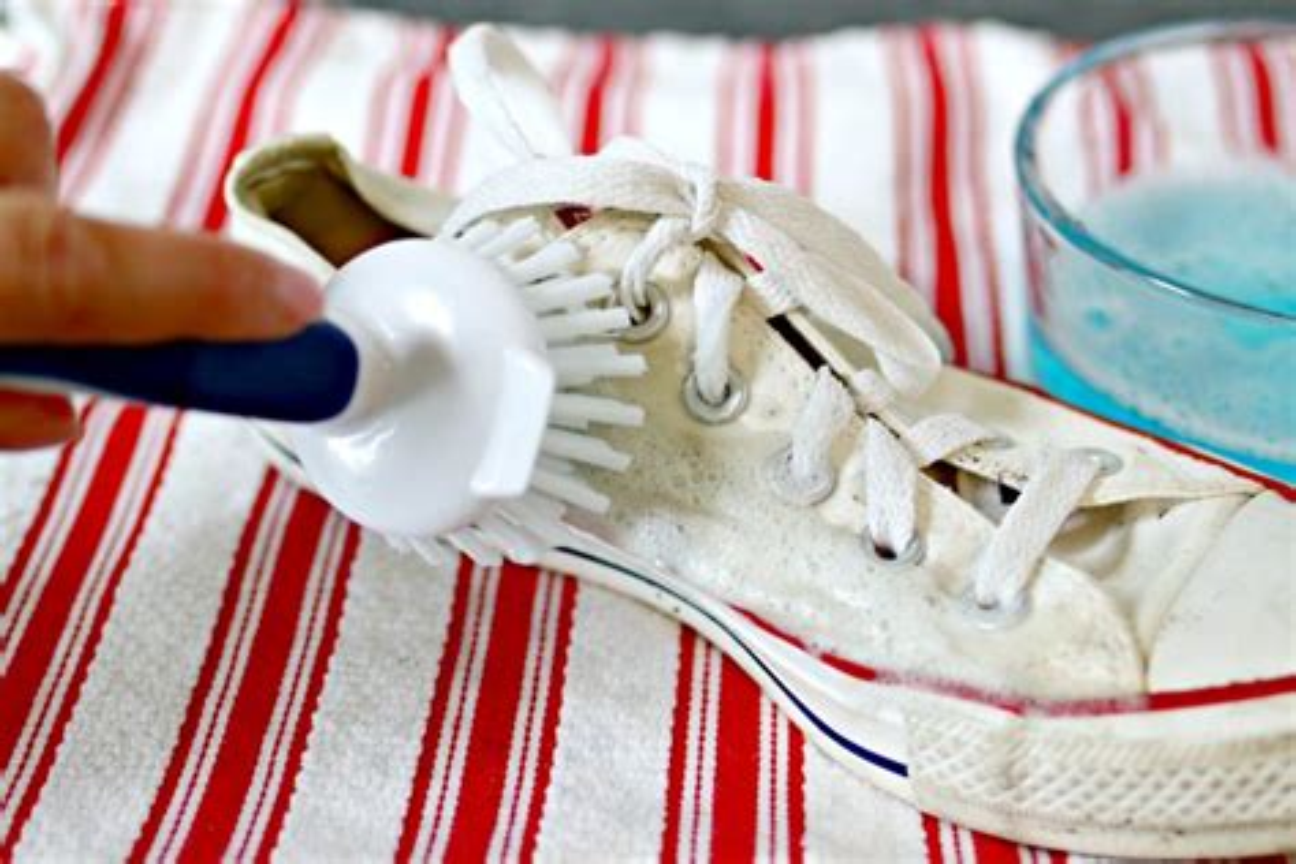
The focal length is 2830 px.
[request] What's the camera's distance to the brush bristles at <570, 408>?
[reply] About 52.8 cm.
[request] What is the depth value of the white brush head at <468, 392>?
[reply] About 50.2 cm.
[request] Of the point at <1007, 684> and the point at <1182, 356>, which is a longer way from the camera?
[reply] The point at <1182, 356>.
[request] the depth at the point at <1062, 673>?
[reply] About 51.3 cm.
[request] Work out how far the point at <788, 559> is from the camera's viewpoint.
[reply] About 53.8 cm.
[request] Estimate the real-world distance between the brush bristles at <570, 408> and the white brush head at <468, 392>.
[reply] About 3.1 cm.
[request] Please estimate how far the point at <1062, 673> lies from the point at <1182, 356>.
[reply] About 12.0 cm.
